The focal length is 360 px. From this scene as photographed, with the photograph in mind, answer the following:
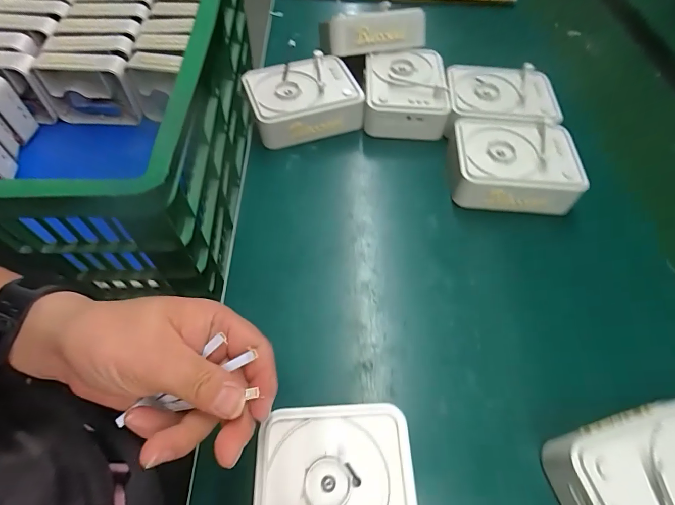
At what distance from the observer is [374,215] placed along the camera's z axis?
0.381 metres

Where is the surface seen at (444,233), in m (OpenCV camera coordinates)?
(0.111, -0.019, 0.371)

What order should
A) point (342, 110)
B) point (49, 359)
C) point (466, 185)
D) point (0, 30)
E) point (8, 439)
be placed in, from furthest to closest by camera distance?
point (0, 30) → point (342, 110) → point (466, 185) → point (8, 439) → point (49, 359)

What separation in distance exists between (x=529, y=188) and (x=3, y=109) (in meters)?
0.696

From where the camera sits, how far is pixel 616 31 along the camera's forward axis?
2.157 ft

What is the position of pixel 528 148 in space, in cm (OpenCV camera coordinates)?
(20.0, -10.9, 37.3)

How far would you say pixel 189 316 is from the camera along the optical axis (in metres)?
0.221

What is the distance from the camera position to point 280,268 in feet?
1.106

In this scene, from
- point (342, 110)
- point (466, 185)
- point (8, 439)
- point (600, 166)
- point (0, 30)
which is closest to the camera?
point (8, 439)

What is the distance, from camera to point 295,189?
39.5 cm

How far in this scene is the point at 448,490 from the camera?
260 millimetres

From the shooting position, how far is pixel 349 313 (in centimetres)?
32.1

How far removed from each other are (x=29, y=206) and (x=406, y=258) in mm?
324

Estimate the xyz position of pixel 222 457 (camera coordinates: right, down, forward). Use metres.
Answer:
(-0.059, 0.105, 0.190)

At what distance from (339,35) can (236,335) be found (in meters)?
0.392

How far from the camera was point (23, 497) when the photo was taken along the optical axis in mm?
229

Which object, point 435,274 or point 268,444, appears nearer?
point 268,444

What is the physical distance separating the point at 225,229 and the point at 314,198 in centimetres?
24.8

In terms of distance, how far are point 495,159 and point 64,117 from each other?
25.99 inches

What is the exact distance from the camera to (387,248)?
36.0 centimetres

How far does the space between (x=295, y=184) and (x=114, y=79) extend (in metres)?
0.377

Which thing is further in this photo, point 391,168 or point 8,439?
point 391,168

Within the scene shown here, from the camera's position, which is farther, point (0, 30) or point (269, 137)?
point (0, 30)
